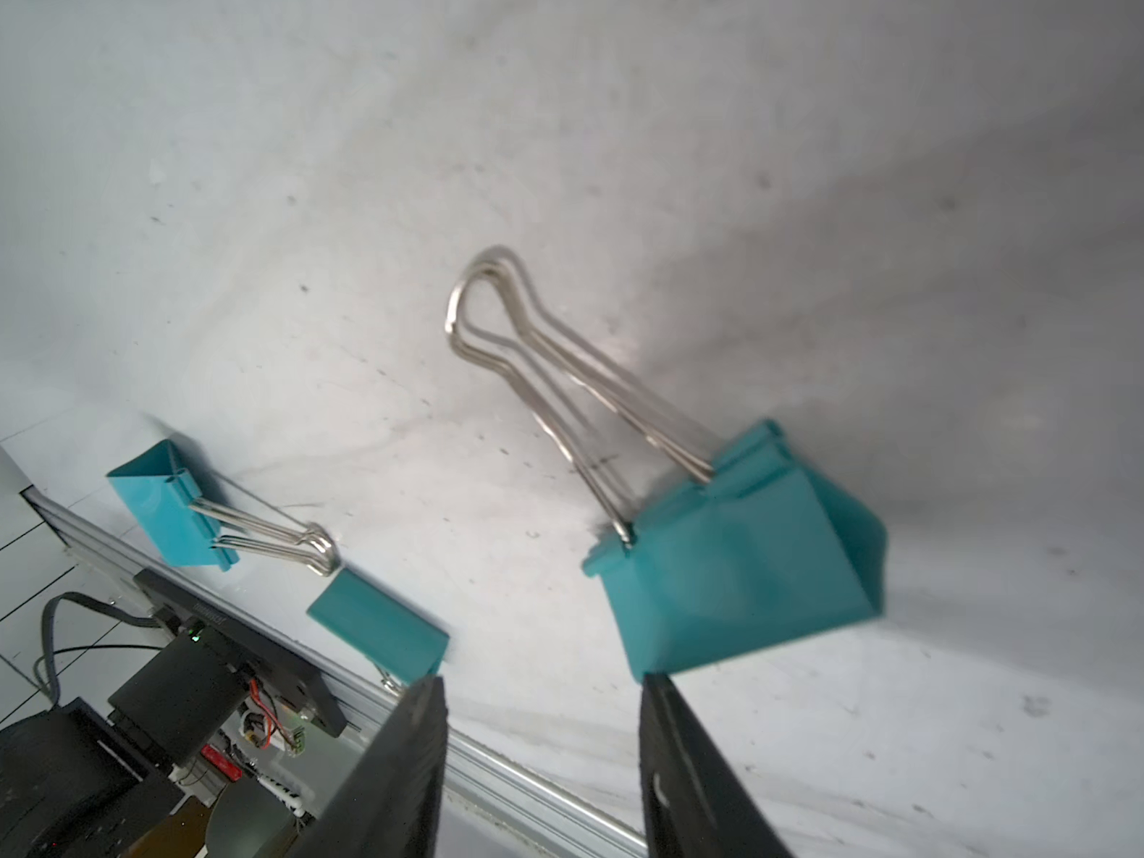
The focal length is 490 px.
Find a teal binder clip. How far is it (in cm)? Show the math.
Position in the image: (369, 619)
Edges: (113, 470), (442, 657)
Apparent span = sqrt((442 - 113)**2 + (657 - 470)**2) = 378 px
Actual span ~ 14.7 cm
Depth = focal length * actual span / apparent span = 490 * 14.7 / 378 = 19.1 cm
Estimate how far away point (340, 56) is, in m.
0.08
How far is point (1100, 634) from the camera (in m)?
0.07
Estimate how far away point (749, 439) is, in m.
0.08
